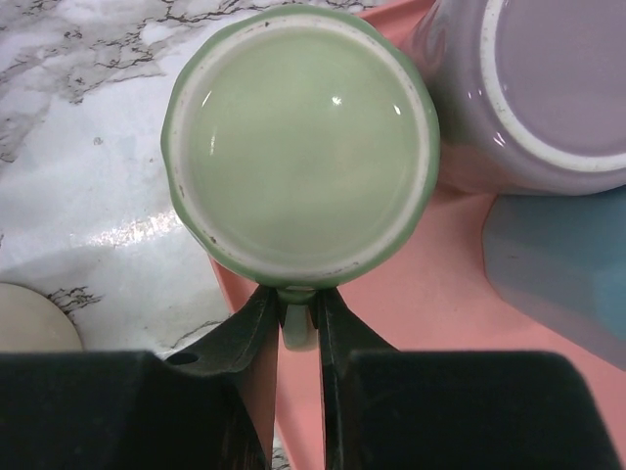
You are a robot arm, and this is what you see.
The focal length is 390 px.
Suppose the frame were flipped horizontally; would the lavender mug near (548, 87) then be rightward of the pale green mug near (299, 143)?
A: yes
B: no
B
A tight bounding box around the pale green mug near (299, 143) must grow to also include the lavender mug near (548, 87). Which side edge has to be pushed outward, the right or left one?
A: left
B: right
B
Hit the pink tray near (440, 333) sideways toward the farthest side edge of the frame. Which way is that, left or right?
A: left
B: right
A
